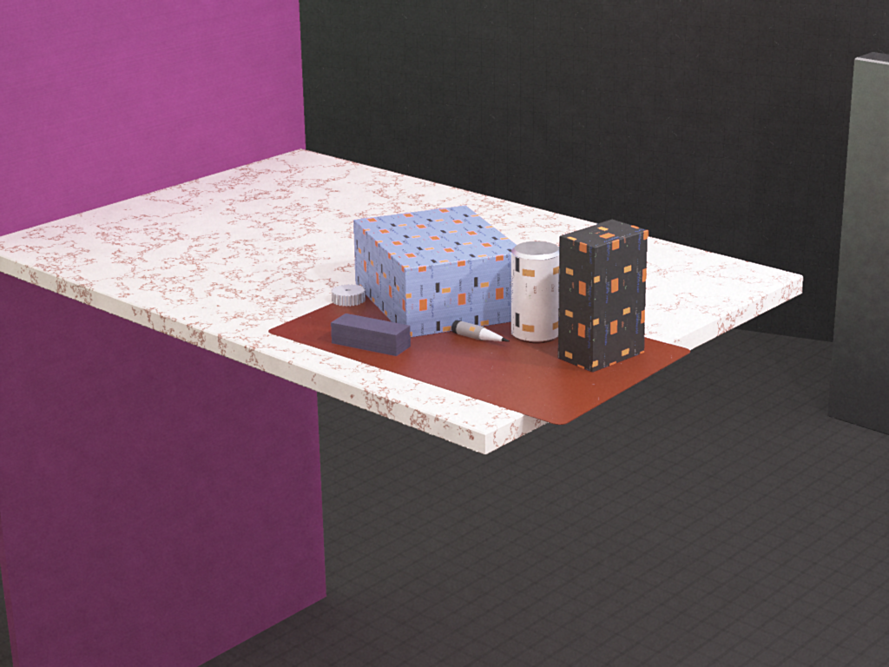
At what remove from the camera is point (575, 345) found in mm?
2168

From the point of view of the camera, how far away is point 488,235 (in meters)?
2.355

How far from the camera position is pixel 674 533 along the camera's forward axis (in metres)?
3.719

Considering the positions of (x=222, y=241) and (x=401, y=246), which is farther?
(x=222, y=241)

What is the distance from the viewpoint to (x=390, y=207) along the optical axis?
280.4cm

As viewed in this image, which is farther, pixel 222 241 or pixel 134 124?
pixel 134 124

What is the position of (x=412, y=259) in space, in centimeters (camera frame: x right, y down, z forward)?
(-4.2, -9.8, 227.0)

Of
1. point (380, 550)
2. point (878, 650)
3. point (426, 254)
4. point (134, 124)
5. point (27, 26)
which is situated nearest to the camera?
point (426, 254)

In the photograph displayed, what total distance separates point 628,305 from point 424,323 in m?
0.281

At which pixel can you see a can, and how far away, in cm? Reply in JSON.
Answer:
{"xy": [535, 291], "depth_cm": 221.8}

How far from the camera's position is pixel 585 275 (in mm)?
2120

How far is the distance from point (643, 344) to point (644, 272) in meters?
0.099

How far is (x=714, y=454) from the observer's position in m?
4.075

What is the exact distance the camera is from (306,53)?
5.046 metres

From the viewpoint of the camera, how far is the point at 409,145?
5018 mm

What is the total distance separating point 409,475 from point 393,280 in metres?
1.752

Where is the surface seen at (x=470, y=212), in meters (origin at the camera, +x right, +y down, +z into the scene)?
(0.037, -0.173, 2.452)

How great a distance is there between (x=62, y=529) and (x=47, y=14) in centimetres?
87.3
